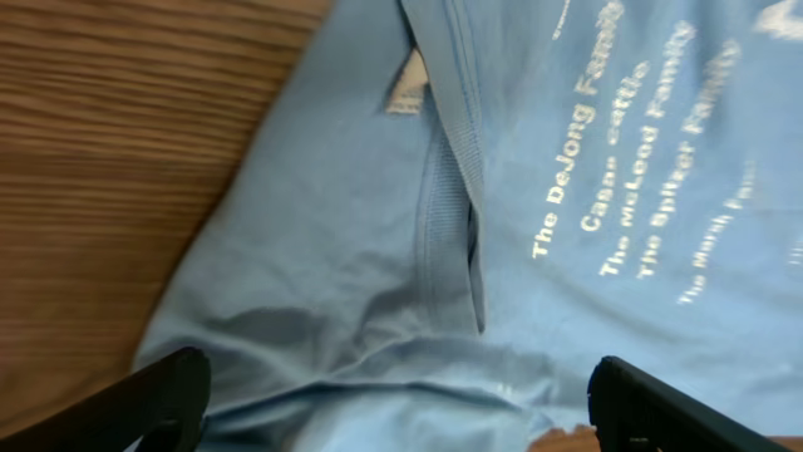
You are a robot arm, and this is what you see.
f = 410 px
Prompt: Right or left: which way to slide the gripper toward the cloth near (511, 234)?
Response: Right.

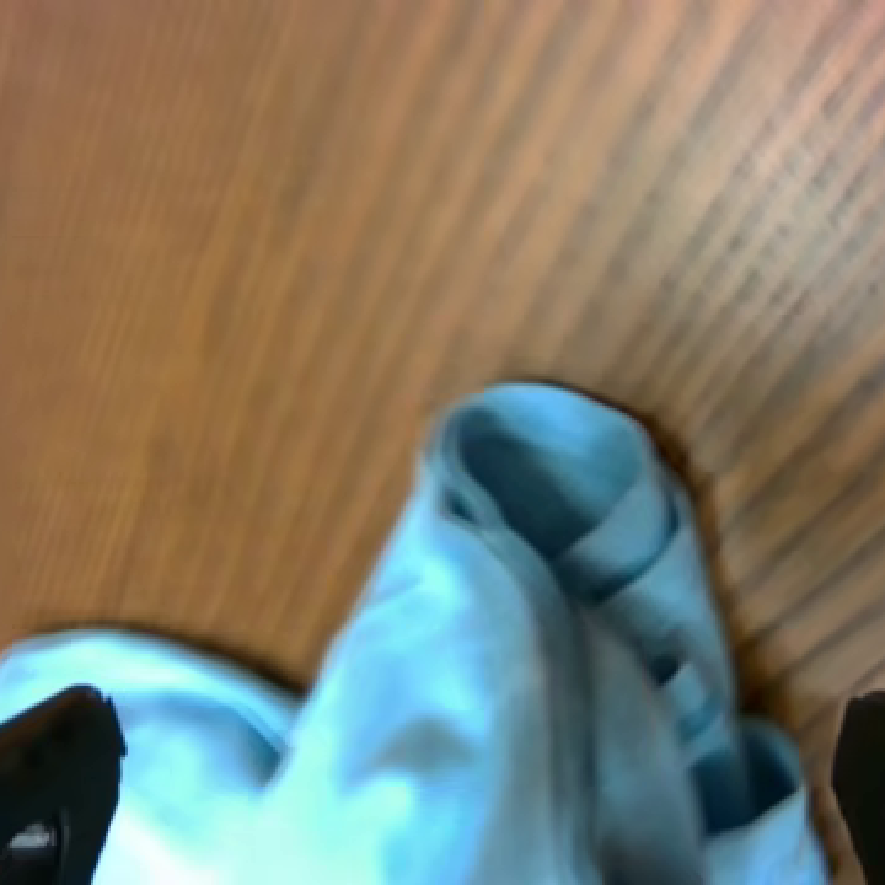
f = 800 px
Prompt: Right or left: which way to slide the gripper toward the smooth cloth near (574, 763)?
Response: Right.

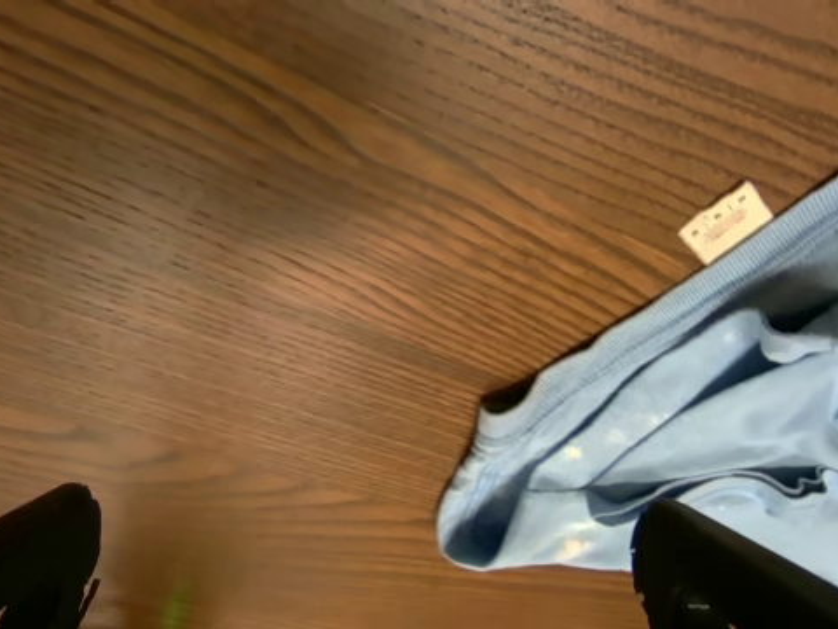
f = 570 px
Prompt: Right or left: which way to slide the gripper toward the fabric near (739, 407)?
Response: Right.

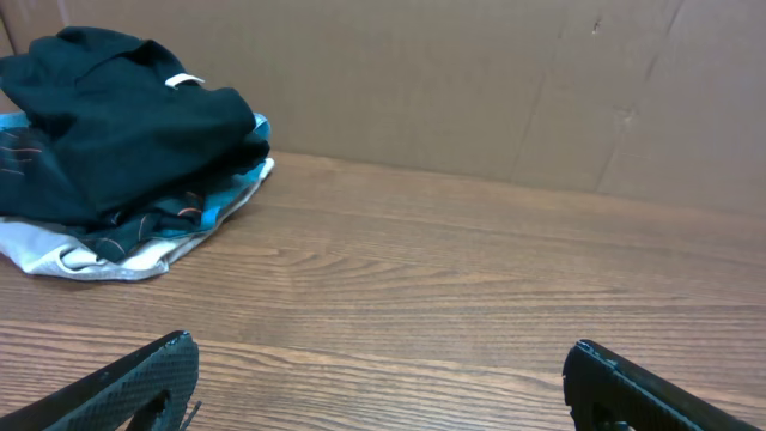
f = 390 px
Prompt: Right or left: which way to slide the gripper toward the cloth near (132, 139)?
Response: Left.

